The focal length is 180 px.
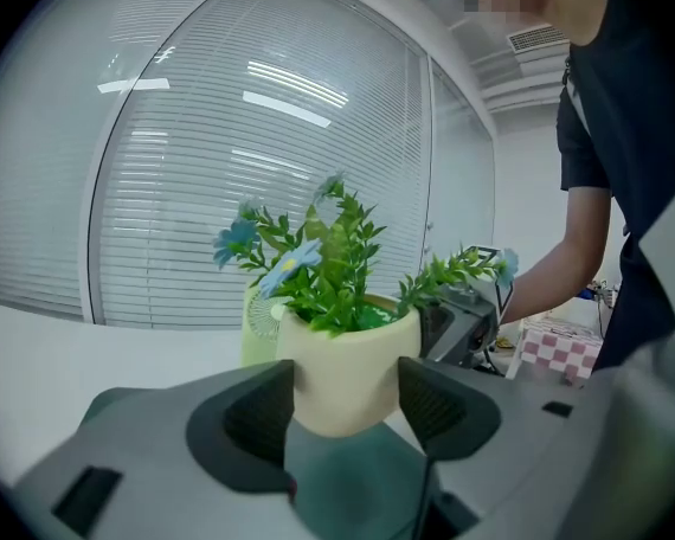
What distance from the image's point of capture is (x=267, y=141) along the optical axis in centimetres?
40.3

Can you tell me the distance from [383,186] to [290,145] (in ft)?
1.063

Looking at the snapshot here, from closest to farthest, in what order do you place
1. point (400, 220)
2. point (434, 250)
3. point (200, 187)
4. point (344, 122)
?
point (200, 187) < point (344, 122) < point (400, 220) < point (434, 250)

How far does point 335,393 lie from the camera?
0.082 metres

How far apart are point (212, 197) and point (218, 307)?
10.97 inches

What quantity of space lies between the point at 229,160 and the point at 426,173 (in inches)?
28.64

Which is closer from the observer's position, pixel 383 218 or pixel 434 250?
pixel 383 218

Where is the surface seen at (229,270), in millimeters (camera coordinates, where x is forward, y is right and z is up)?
(417, -276, 0)

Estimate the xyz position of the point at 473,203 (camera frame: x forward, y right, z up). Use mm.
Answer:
(897, 824, 420)

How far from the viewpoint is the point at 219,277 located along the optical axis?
408 mm

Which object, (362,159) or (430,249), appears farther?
(430,249)

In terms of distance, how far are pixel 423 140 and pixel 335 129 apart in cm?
43.5

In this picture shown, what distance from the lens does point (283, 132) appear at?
16.40 inches

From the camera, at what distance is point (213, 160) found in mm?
354

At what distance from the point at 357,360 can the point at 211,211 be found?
473 mm

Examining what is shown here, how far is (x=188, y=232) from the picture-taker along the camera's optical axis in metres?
0.359

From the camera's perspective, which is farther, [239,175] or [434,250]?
[434,250]

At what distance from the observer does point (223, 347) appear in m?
0.326

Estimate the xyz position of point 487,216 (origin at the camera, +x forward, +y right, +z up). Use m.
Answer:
(1.032, 1.077, 0.403)

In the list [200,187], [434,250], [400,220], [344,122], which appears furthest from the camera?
[434,250]

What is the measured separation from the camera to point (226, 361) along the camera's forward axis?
28.4 centimetres

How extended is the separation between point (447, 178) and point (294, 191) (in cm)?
74.7

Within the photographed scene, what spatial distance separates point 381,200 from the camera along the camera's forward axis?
580 millimetres
